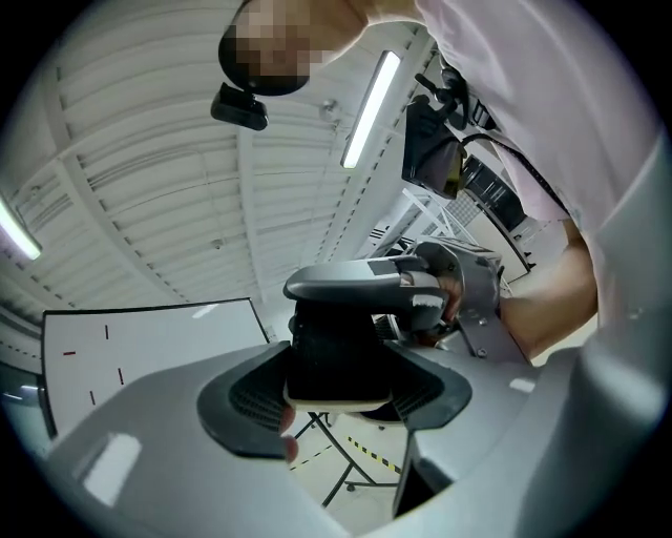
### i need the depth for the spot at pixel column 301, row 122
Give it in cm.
The depth is 125.5 cm.

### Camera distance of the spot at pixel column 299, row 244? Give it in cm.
311.6 cm.

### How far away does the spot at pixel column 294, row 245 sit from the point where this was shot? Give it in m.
3.040 m from the camera.

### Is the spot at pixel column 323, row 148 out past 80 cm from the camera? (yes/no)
yes

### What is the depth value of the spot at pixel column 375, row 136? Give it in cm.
About 181.7 cm.

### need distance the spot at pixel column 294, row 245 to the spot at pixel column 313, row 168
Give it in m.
Estimated: 1.559 m.

